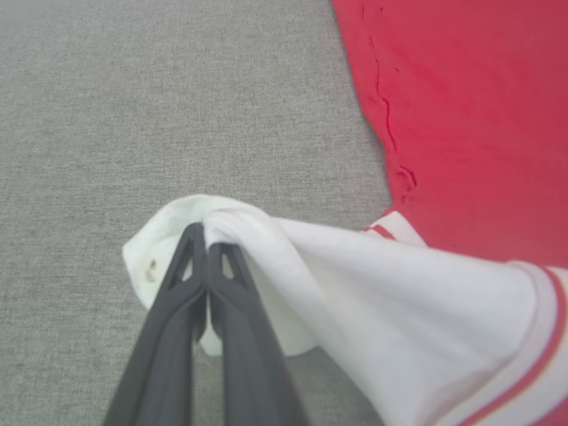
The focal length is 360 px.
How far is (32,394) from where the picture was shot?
122 millimetres

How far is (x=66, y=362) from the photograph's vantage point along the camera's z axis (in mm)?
128

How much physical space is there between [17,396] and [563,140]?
0.894 ft

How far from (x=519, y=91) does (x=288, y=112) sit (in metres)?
0.128

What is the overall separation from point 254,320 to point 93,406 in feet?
0.324

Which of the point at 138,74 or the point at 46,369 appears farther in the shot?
the point at 138,74

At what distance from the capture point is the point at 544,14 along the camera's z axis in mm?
261

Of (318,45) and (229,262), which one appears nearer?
(229,262)

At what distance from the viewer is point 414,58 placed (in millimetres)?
226

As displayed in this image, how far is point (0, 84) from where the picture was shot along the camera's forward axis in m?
0.216

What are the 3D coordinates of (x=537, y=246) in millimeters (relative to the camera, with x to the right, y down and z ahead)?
(104, 14, 162)

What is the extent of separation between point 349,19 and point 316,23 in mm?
23

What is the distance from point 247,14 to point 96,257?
0.695 feet

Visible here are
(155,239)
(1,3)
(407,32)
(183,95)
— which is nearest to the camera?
(155,239)

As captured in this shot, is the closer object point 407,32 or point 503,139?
point 503,139

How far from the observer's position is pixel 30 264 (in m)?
0.146

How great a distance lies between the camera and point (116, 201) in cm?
16.3

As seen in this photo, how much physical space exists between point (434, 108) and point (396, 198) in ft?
0.212

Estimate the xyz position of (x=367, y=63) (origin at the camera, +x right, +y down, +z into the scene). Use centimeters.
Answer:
(4.9, -9.1, 22.2)

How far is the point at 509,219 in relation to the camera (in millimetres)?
167

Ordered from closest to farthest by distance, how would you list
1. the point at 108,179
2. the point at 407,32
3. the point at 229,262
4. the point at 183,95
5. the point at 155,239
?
the point at 229,262 → the point at 155,239 → the point at 108,179 → the point at 183,95 → the point at 407,32

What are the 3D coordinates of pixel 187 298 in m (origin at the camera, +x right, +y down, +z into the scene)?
(-0.020, 0.018, 0.073)

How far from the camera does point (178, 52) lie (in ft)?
0.756
